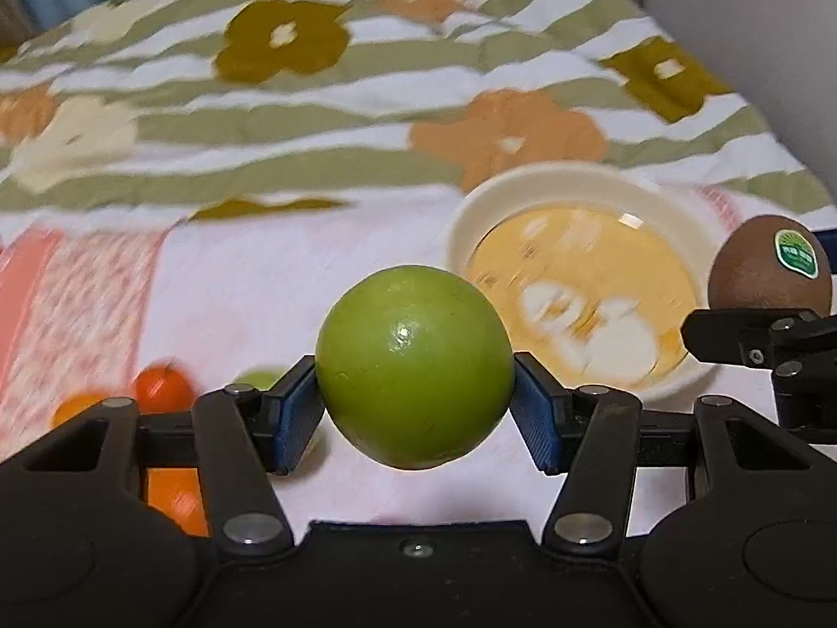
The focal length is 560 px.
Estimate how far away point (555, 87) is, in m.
0.841
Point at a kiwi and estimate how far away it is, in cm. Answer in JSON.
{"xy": [771, 265], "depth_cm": 15.8}
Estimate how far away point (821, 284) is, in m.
0.153
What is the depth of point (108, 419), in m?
0.087
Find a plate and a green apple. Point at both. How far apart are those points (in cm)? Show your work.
Plate: at (591, 262), depth ≈ 38.0 cm
Green apple: at (412, 354), depth ≈ 12.0 cm
Difference across the image ≈ 12.3 cm
Depth difference = 38.0 - 12.0 = 26.0 cm
Total distance = sqrt(difference across the image^2 + depth difference^2) = sqrt(12.3^2 + 26.0^2) = 28.8 cm
